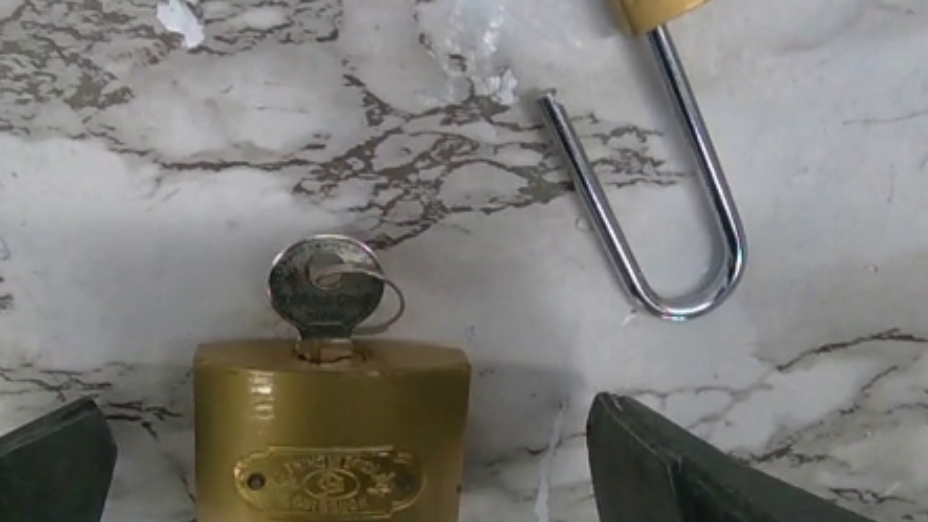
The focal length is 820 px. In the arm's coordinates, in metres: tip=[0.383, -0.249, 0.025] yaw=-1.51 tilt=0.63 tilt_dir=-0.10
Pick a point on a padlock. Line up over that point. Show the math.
Padlock: at (329, 432)
Going straight down, the gripper lands at: (347, 415)
Error right in the image ≈ -0.004 m
Error up in the image ≈ 0.002 m
Image right, in the arm's axes = (cos(yaw), sin(yaw)) = (cos(-1.51), sin(-1.51)) = (0.061, -0.998)
Image up, in the arm's axes = (-sin(yaw), cos(yaw)) = (0.998, 0.061)
Move = error right × image right + error up × image up = -0.004 × (0.061, -0.998) + 0.002 × (0.998, 0.061) = (0.002, 0.004) m
Goal = tip + move = (0.383, -0.249) + (0.002, 0.004) = (0.385, -0.245) m
Distance to move = √(0.002² + 0.004²) = 0.004 m
Lined up already (within 0.02 m)? 0.004 < 0.02, so yes
